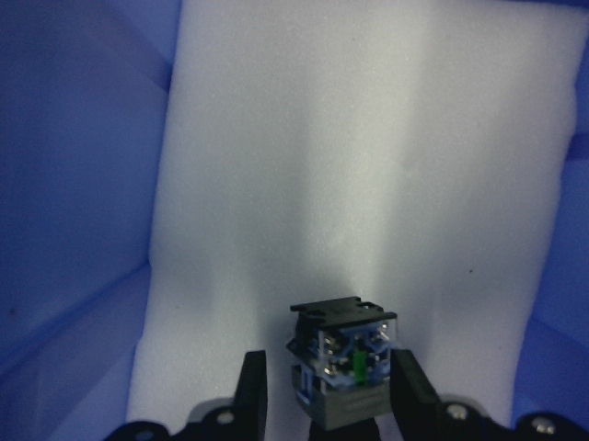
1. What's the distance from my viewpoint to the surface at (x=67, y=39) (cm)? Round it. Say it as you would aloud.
ten centimetres
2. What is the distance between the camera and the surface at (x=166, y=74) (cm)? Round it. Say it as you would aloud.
seventeen centimetres
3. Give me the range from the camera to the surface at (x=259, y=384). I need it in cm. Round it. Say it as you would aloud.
thirteen centimetres
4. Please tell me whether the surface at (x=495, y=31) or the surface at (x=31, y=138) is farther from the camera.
the surface at (x=495, y=31)
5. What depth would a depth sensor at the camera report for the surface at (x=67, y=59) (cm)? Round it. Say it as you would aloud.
ten centimetres
